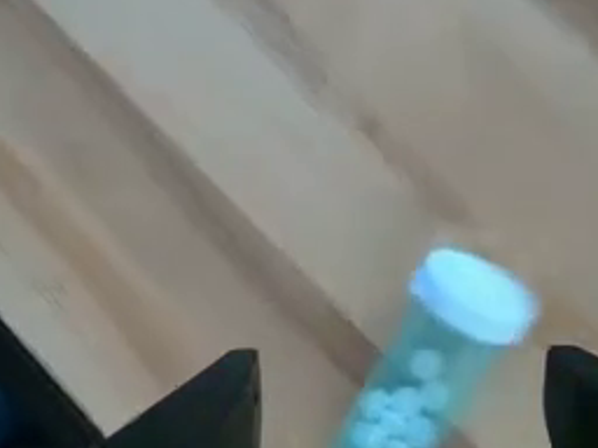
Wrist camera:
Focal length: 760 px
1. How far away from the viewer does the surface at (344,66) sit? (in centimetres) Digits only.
18.4
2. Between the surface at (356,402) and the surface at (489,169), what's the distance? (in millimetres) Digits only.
71
